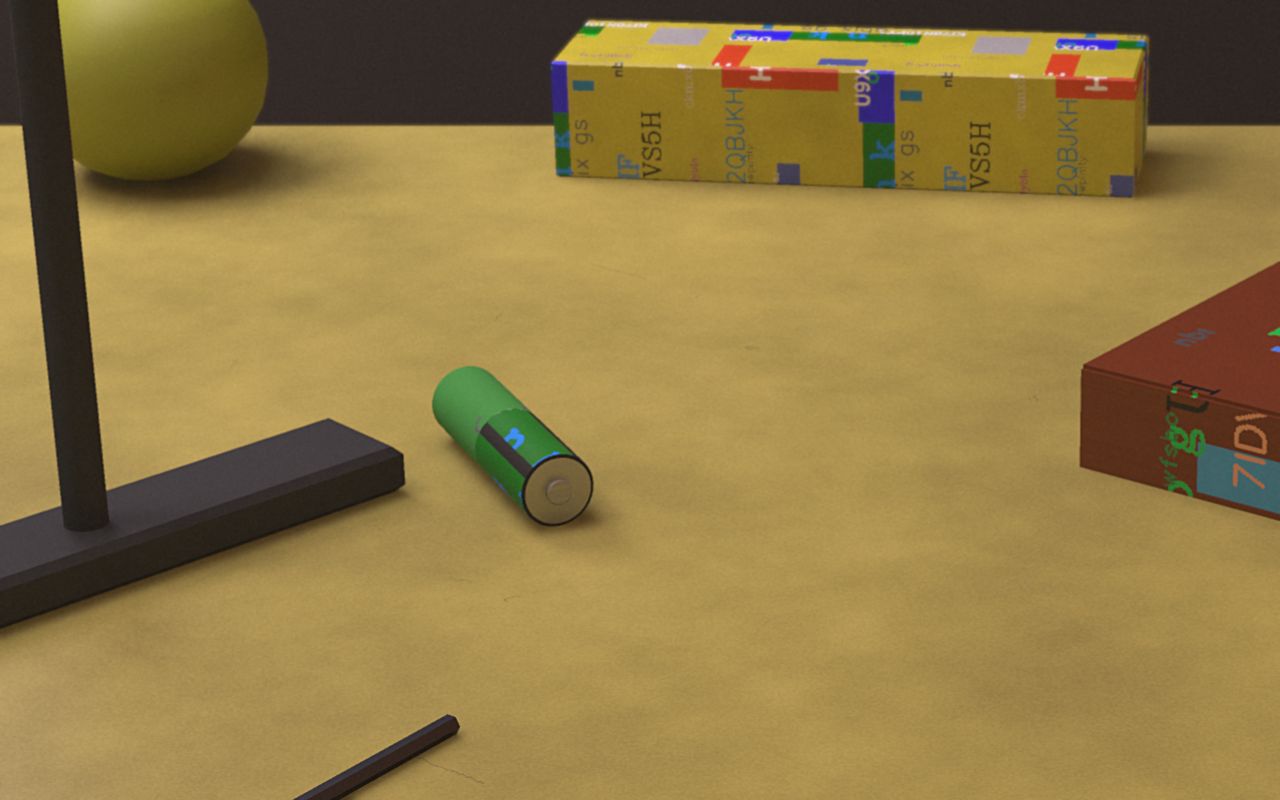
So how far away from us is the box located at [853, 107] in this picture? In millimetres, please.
1032

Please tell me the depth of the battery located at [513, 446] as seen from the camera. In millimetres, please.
817

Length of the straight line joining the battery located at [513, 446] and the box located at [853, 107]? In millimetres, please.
255

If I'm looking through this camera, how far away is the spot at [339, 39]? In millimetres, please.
1303

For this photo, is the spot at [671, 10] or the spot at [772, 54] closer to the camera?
spot at [772, 54]

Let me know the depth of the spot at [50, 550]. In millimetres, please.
780

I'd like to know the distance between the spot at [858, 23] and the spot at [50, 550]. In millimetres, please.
570

